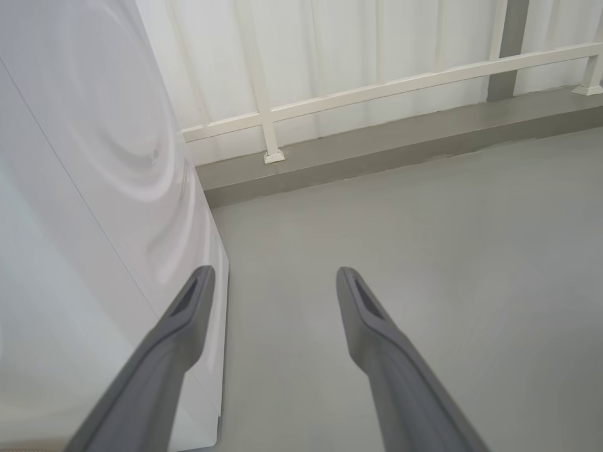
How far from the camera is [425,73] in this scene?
1.182 metres

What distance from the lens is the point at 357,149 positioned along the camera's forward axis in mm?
1142

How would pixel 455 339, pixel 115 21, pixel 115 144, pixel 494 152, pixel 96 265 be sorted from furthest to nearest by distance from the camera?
pixel 494 152 → pixel 455 339 → pixel 115 21 → pixel 115 144 → pixel 96 265

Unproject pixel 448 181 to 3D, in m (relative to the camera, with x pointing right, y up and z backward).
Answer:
(0.442, 0.135, -1.004)

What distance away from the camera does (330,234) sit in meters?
0.860

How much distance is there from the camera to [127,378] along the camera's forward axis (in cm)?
6.1

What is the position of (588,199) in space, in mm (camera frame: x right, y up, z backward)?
(710, 65, -828)

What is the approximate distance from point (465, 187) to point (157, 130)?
0.856m

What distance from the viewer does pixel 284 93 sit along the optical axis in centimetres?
116.4

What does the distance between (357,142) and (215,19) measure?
2.067 feet

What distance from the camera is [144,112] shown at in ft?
1.406

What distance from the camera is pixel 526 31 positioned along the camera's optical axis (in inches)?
47.35

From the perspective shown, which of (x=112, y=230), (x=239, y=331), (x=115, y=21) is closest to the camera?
(x=112, y=230)

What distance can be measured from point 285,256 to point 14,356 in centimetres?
60.1

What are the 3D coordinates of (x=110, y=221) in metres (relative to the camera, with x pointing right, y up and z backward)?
(-0.184, 0.005, -0.278)

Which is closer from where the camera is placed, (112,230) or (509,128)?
(112,230)

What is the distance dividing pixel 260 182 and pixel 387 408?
3.439ft

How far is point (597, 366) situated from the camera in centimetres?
47.4

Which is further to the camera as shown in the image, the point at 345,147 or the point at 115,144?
the point at 345,147

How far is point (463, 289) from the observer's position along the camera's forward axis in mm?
636

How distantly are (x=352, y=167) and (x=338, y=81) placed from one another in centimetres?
33.3

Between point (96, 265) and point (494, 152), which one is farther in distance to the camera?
point (494, 152)

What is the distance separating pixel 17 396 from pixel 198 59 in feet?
3.569
